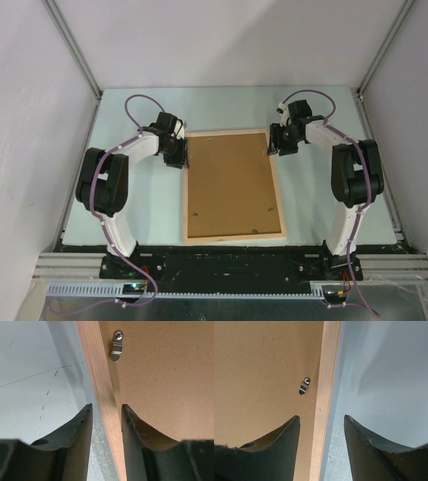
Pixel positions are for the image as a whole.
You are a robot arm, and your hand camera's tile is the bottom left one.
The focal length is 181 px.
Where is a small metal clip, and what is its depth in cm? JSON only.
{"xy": [116, 346], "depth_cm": 14.1}
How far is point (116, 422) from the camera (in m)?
0.17
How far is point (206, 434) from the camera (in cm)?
22.3
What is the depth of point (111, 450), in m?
0.19
